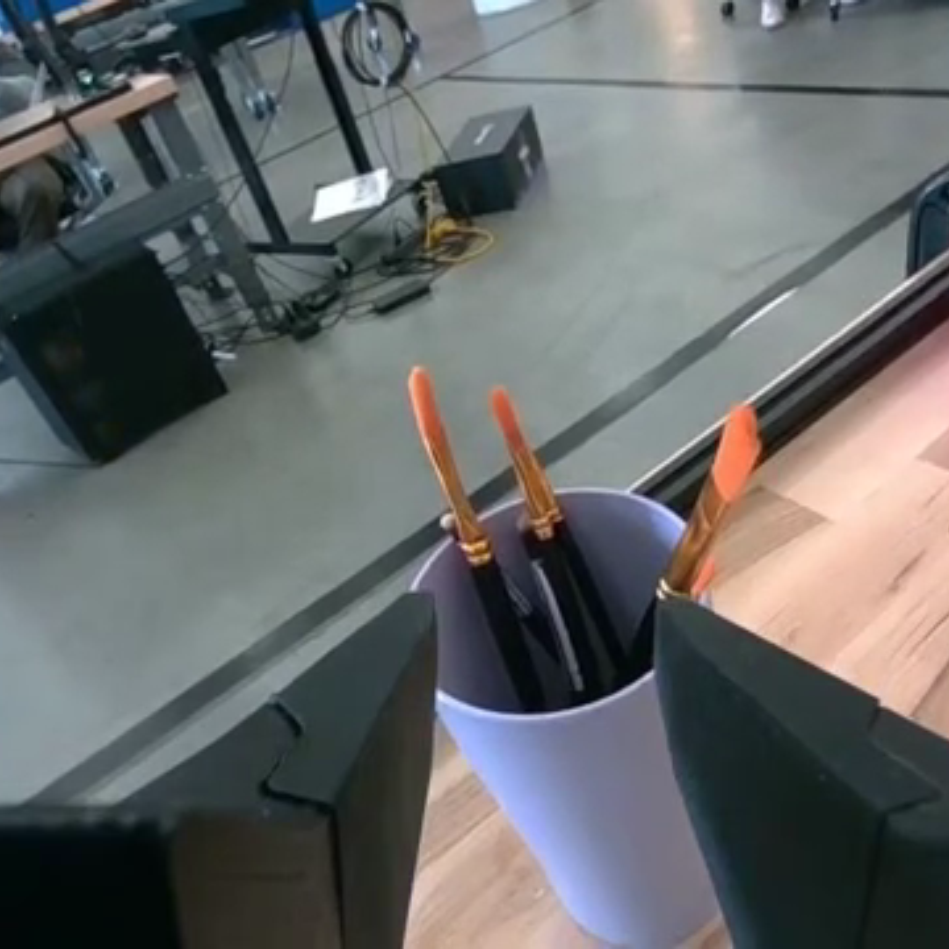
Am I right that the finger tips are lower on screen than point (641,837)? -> No.
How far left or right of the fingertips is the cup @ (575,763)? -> Right 0.014 meters.
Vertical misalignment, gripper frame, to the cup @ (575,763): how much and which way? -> Down 0.071 meters.
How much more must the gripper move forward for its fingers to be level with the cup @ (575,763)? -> ~0.064 meters.
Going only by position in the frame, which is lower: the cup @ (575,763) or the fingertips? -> The cup @ (575,763).
